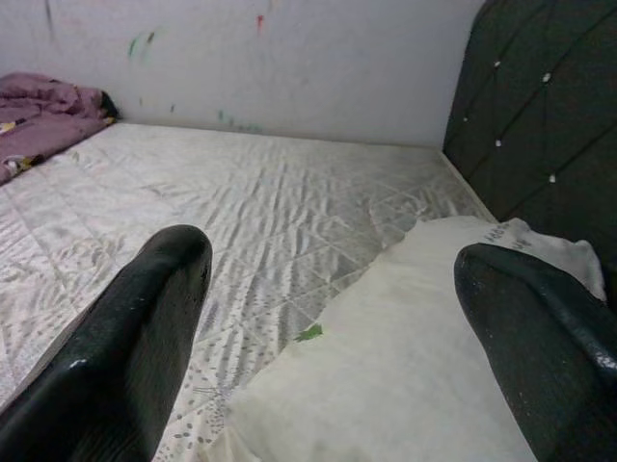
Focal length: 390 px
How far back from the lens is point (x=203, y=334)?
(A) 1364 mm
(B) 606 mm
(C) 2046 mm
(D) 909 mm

B

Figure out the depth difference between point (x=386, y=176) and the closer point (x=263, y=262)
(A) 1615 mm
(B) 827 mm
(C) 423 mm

C

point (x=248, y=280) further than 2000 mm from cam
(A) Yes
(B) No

B

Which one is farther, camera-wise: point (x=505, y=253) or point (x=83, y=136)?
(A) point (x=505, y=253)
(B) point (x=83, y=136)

B

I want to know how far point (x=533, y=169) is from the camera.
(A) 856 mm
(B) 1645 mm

A

